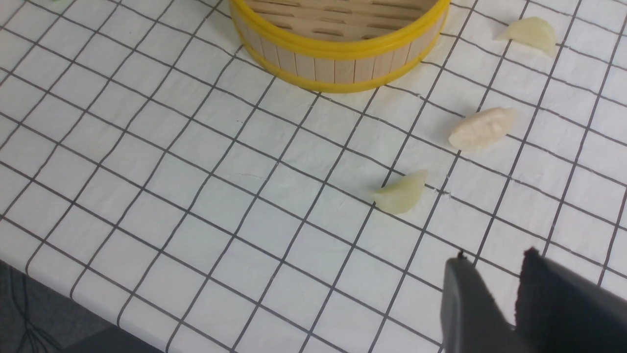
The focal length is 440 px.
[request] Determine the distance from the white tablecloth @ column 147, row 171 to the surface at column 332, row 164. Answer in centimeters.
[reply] Roughly 17.0 centimeters
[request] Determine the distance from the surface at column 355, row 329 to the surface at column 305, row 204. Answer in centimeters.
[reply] Roughly 11.2 centimeters
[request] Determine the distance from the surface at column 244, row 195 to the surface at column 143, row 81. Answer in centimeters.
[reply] Roughly 16.2 centimeters
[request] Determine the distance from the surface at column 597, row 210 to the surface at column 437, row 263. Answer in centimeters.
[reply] Roughly 14.9 centimeters
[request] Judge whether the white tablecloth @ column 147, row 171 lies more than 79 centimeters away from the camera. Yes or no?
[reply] No
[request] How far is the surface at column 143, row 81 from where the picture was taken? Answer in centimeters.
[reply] Roughly 44.3 centimeters
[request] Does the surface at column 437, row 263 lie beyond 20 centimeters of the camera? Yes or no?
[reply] Yes
